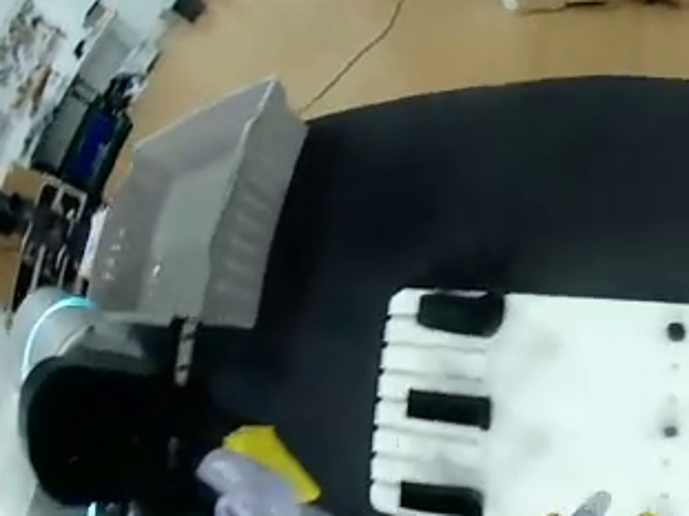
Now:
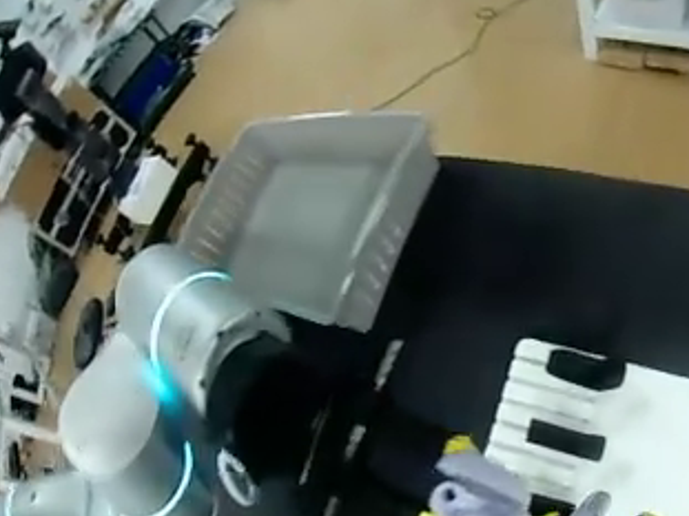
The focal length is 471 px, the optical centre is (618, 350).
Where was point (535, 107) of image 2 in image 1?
[459, 68]
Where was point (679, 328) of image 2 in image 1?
[585, 238]
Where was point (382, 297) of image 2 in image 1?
[261, 286]
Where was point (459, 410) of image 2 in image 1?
[338, 396]
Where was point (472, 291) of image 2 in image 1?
[344, 252]
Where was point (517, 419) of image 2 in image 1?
[397, 392]
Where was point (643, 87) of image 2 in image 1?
[569, 24]
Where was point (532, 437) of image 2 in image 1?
[414, 411]
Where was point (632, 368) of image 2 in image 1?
[522, 299]
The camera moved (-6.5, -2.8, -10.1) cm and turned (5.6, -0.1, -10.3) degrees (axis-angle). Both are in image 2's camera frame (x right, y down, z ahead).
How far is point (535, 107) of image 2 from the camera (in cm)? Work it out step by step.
In image 1: (459, 68)
Lens distortion: too large to triangulate
Estimated depth ~ 147.4 cm
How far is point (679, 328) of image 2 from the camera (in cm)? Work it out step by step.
In image 1: (585, 238)
Lens distortion: small
With the camera's turn undone = (585, 238) rotated by (-5.6, 0.1, 10.3) degrees = (603, 282)
Shift in x = 603 - 679 = -76 px
Pixels from centre = 603 - 618 = -15 px
Depth = (focal length * move right - pixels from centre * move ahead) / shift = (471 * (-6.5) - (-15) * (-10.1)) / (-76) = (-3061.5 - 151.5) / (-76) = -3213 / (-76) = 42.3 cm
